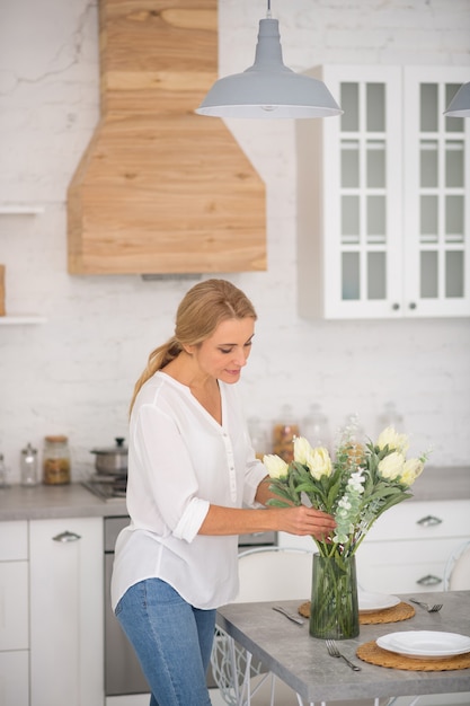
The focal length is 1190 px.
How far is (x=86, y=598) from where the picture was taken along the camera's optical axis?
414cm

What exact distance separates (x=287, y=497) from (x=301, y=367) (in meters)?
2.27

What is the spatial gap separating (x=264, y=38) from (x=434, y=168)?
73.6 inches

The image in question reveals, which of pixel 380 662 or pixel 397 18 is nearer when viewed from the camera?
pixel 380 662

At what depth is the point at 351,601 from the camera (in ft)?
8.86

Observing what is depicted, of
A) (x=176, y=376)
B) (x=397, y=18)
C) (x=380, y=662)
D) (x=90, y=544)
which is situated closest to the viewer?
(x=380, y=662)

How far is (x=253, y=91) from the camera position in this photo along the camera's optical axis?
281 cm

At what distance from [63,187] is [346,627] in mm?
2518

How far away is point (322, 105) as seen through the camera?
2.85m

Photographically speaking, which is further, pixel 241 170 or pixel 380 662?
pixel 241 170

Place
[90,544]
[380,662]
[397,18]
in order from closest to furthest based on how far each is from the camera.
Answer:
[380,662], [90,544], [397,18]

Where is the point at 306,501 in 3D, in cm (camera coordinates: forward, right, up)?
(438, 26, -54)

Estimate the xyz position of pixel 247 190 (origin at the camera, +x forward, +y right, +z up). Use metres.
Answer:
(4.45, 0.05, 0.61)

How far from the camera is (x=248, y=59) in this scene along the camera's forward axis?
15.9 feet

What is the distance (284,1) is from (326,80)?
0.55 meters

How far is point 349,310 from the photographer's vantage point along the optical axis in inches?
181

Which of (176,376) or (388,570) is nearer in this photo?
(176,376)

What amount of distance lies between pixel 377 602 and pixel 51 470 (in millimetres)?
1973

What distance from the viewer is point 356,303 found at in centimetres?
461

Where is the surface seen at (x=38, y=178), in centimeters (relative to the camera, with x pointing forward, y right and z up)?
(464, -76, 68)

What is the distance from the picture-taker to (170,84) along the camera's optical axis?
4.41 meters

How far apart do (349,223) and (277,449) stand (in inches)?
37.7

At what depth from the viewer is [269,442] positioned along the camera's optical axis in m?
4.91
